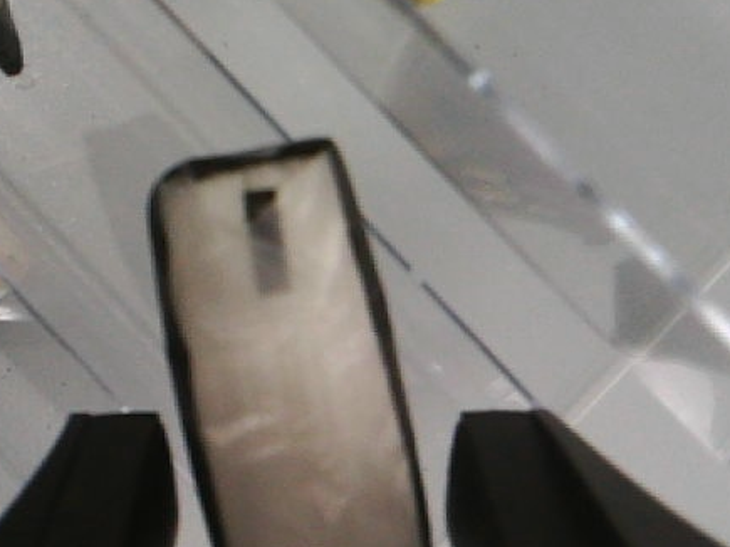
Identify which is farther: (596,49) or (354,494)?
(596,49)

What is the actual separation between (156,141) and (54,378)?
0.076 m

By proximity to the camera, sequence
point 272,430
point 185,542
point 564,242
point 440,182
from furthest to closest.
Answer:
point 440,182 > point 185,542 > point 564,242 > point 272,430

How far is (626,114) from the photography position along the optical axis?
0.268m

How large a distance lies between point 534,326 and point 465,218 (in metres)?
0.039

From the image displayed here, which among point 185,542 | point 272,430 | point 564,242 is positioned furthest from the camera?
point 185,542

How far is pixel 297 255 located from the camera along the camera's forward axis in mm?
93

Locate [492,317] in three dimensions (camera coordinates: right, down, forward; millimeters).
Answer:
(38, 13, 256)

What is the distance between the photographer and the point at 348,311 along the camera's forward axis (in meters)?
0.094

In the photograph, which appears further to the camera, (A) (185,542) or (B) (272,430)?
(A) (185,542)

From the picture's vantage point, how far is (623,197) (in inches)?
10.44

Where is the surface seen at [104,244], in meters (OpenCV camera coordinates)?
(-0.077, -0.009, 0.239)

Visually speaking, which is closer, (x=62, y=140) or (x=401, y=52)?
(x=401, y=52)

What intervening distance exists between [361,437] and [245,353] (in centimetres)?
1.6

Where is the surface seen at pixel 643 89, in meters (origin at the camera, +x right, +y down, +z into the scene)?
(0.087, -0.058, 0.270)

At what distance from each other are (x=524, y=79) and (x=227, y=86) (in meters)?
0.093

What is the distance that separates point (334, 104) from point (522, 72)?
0.199 feet

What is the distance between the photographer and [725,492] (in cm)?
26.1

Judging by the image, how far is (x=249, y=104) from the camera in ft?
0.819

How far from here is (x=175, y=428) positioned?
0.238 m

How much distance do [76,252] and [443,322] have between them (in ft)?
0.366

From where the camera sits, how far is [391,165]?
0.838 feet

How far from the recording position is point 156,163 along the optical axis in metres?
0.244
